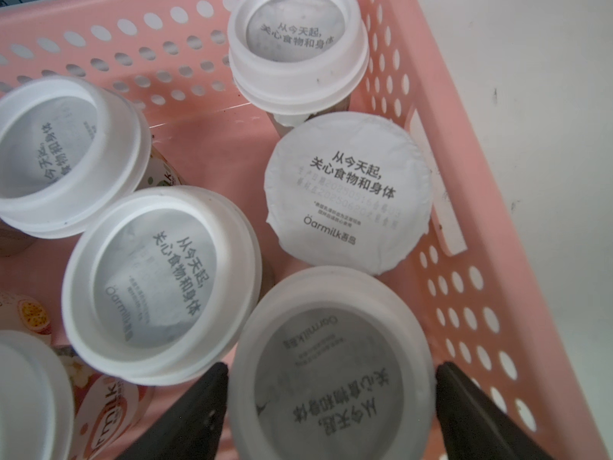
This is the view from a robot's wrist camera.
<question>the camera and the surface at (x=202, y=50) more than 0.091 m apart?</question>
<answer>yes</answer>
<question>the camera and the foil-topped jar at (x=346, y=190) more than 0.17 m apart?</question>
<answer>no</answer>
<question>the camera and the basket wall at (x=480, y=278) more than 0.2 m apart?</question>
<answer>no</answer>
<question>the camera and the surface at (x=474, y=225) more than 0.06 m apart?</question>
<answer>yes</answer>
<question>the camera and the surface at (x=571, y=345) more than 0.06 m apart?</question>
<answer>yes</answer>
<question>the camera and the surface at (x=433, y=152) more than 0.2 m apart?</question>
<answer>no</answer>
